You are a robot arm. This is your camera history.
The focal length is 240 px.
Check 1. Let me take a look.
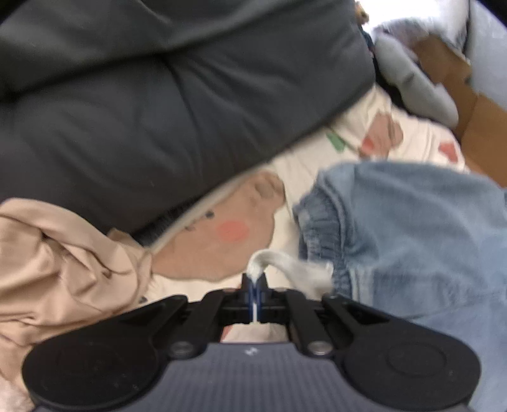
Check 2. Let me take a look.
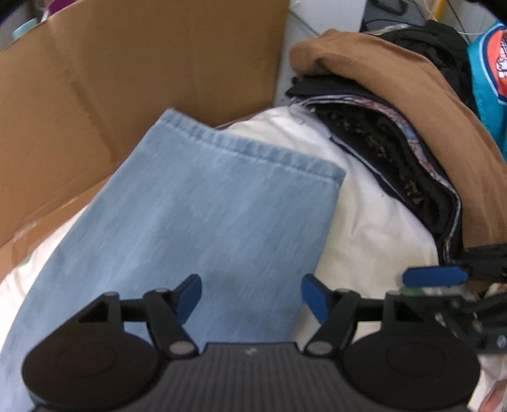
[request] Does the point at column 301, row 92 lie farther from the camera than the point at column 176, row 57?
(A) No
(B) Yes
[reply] B
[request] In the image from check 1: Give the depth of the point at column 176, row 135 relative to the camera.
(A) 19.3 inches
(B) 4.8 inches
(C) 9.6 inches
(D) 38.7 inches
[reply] C
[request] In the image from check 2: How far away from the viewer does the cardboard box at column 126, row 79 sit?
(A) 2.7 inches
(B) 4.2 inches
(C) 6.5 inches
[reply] C
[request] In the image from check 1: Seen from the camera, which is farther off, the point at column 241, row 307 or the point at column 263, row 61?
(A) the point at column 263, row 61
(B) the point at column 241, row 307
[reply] A
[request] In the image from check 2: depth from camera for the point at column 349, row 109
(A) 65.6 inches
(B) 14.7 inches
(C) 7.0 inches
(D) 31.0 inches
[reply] C
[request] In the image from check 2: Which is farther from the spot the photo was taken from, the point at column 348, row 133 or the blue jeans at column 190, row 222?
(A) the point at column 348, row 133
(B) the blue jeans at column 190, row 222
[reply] A
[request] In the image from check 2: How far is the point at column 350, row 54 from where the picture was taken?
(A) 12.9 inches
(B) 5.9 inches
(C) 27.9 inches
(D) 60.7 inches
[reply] B
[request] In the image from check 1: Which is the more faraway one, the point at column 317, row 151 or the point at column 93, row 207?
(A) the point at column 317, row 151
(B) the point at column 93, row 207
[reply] A
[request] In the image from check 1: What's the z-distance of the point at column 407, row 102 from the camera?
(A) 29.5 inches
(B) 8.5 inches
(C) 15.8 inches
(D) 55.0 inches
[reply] C
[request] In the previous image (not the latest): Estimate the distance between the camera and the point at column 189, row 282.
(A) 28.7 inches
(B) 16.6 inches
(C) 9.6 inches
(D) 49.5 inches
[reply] C
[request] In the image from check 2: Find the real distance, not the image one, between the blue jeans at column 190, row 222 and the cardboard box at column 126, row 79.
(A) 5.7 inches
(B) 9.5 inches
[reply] A
